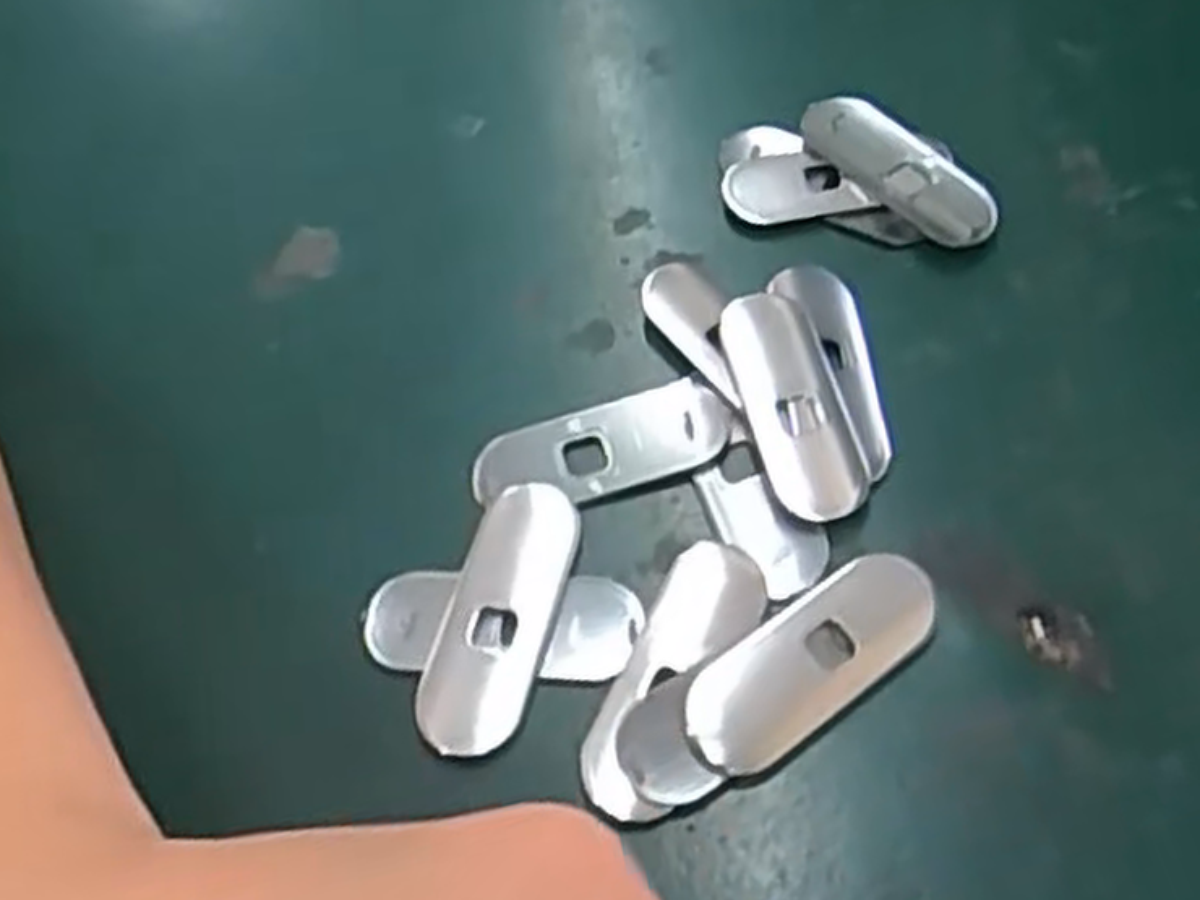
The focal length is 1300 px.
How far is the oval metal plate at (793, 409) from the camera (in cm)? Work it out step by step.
Endpoints: (752, 296), (836, 522)
True size: about 4.8 cm
Apparent size = sqrt((836 - 752)^2 + (522 - 296)^2) = 241 px
Depth = focal length * true size / apparent size = 1300 * 4.8 / 241 = 25.9 cm
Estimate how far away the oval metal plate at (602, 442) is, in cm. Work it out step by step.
Endpoints: (473, 495), (733, 414)
True size: about 5.3 cm
Apparent size = sqrt((733 - 473)^2 + (495 - 414)^2) = 272 px
Depth = focal length * true size / apparent size = 1300 * 5.3 / 272 = 25.3 cm
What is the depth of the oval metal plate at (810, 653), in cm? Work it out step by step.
Endpoints: (695, 749), (928, 575)
True size: about 5.1 cm
Apparent size = sqrt((928 - 695)^2 + (749 - 575)^2) = 291 px
Depth = focal length * true size / apparent size = 1300 * 5.1 / 291 = 22.8 cm
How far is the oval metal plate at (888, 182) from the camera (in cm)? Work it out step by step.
Endpoints: (810, 105), (992, 237)
True size: about 5.0 cm
Apparent size = sqrt((992 - 810)^2 + (237 - 105)^2) = 225 px
Depth = focal length * true size / apparent size = 1300 * 5.0 / 225 = 28.9 cm
